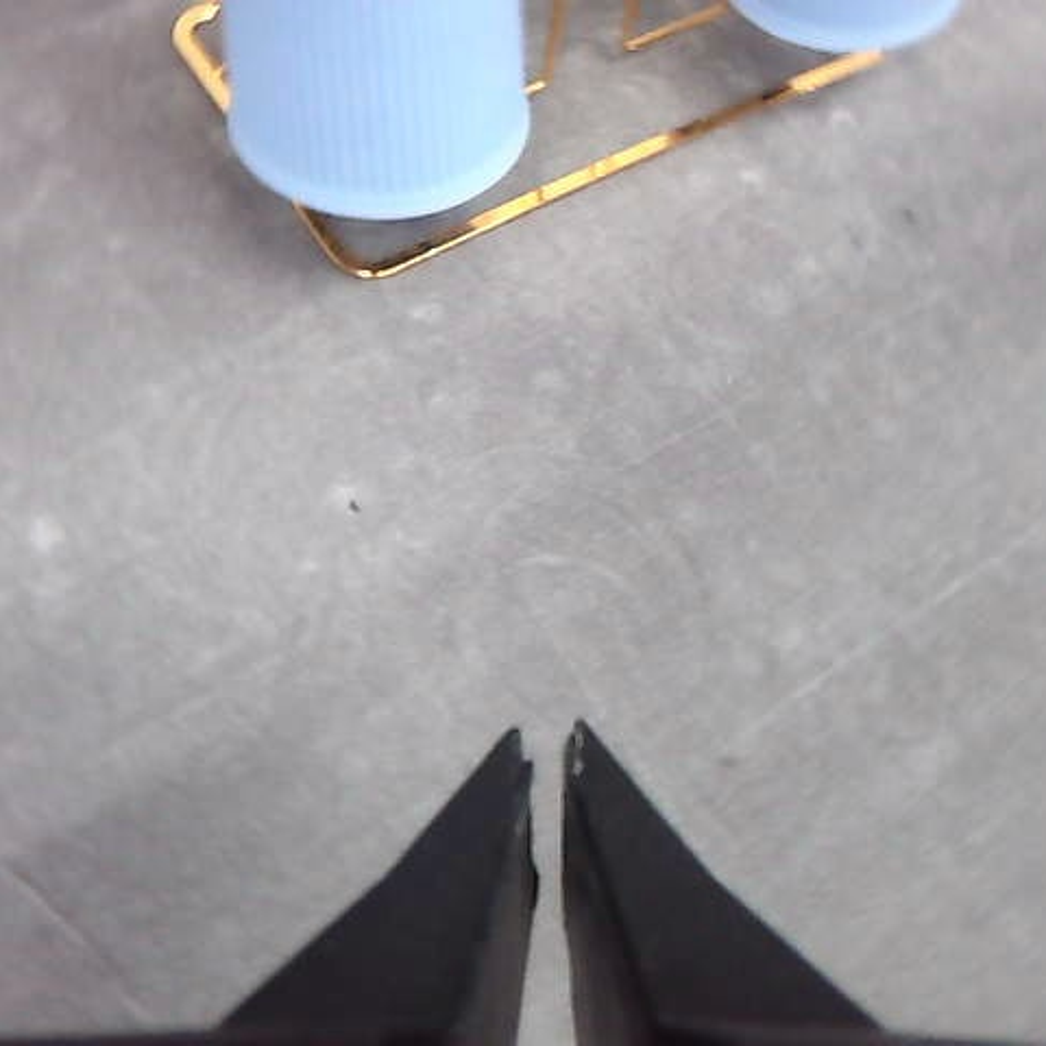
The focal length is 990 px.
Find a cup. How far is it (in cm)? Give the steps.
Pixel: (375, 107)
Edge pixels: (229, 110), (528, 110)
Size in pixels = 528 - 229 = 299 px
Real size ~ 8.1 cm
Depth = focal length * real size / size in pixels = 990 * 8.1 / 299 = 26.8 cm
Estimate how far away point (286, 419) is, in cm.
28.8
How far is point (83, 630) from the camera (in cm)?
25.5
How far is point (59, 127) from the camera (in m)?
0.326
